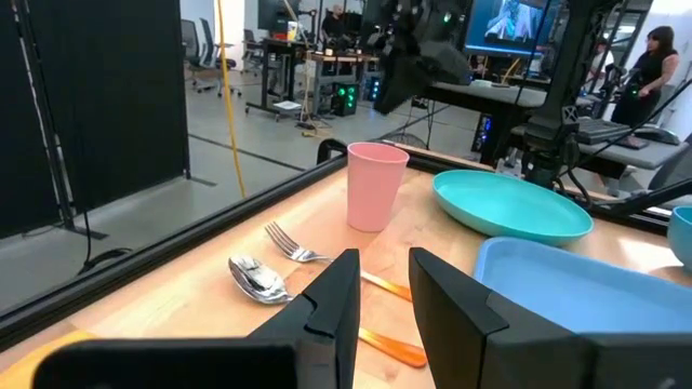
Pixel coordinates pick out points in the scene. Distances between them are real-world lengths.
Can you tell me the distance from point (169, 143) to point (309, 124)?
7.076ft

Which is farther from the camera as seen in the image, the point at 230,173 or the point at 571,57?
the point at 230,173

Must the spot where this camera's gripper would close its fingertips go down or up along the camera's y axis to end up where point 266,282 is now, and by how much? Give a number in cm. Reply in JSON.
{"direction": "down", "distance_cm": 6.1}

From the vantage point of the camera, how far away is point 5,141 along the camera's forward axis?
1.55 m

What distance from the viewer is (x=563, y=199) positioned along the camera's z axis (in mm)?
599

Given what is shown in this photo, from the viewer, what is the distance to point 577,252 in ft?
1.68

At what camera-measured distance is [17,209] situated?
167.4cm

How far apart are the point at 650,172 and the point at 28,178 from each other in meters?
2.47

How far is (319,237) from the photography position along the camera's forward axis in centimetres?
45.7

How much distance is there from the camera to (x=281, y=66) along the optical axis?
4.61 meters

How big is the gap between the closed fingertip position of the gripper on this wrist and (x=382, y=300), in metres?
0.27

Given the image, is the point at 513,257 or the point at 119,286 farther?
the point at 513,257

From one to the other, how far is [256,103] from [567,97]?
4.66 meters

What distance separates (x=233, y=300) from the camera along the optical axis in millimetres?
330

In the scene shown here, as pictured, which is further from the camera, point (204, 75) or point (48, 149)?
point (204, 75)

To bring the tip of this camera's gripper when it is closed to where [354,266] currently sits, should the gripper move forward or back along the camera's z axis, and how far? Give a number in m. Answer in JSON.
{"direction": "back", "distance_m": 0.019}

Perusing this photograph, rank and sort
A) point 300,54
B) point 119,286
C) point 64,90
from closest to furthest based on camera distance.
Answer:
point 119,286, point 64,90, point 300,54

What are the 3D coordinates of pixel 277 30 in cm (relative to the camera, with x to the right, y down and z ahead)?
(-88.1, -206.3, 428.5)

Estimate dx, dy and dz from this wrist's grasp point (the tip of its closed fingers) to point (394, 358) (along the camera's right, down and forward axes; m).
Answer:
(0.028, 0.116, 0.186)

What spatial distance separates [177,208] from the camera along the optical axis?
2.25 meters

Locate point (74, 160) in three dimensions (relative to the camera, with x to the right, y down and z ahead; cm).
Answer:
(-145.8, -20.1, 183.7)

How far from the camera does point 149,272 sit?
1.139 feet

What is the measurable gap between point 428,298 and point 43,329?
33.1cm

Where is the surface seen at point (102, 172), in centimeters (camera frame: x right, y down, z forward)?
(-142.8, -15.1, 200.6)

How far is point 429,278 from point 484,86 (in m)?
1.25

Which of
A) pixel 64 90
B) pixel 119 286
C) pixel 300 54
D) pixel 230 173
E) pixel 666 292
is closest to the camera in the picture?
pixel 119 286

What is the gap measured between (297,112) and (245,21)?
55.07 inches
